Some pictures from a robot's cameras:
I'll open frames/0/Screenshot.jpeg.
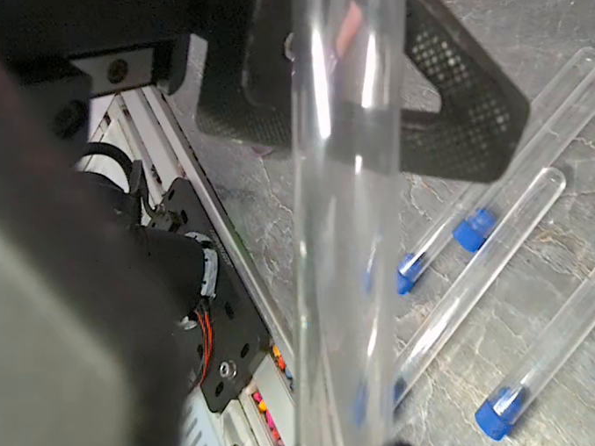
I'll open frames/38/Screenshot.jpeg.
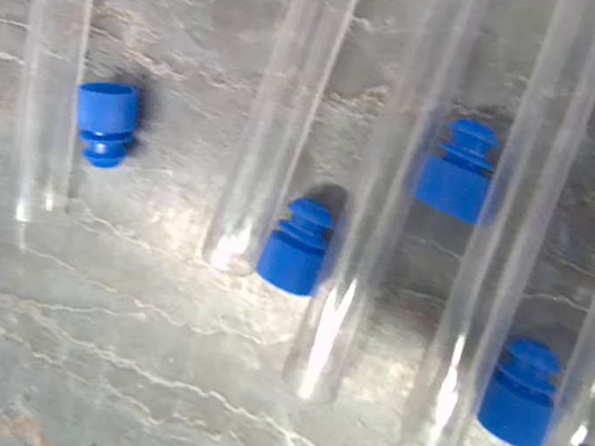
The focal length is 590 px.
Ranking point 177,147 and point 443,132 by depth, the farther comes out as point 177,147.
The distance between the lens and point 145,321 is 0.180 meters.
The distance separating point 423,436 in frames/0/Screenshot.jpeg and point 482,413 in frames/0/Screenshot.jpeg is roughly 0.047 meters.
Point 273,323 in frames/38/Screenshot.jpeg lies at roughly 0.167 meters from the camera.
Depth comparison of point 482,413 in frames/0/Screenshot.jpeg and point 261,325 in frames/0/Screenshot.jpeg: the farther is point 261,325 in frames/0/Screenshot.jpeg.
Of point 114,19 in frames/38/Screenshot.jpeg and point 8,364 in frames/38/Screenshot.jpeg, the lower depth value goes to point 114,19 in frames/38/Screenshot.jpeg.
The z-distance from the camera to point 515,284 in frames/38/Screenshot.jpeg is 0.143 meters.
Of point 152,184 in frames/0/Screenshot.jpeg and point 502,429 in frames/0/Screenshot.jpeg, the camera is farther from point 152,184 in frames/0/Screenshot.jpeg.
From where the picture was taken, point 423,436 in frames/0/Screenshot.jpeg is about 0.320 meters away.
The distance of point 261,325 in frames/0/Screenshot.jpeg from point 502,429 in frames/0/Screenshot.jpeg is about 0.191 meters.
